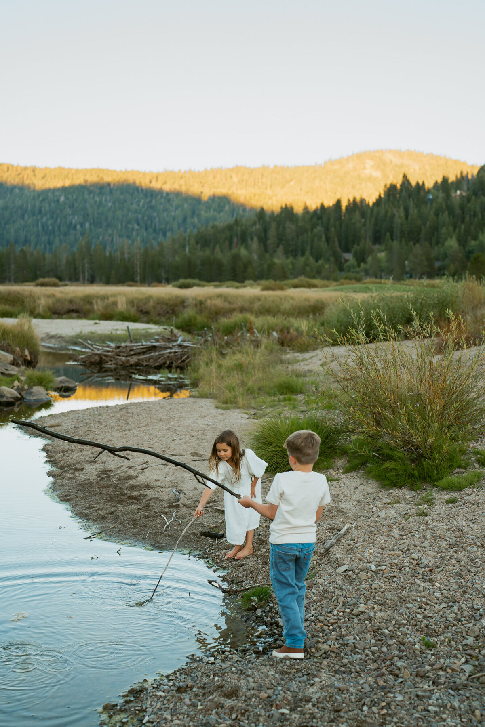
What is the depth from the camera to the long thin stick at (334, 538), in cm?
511.7
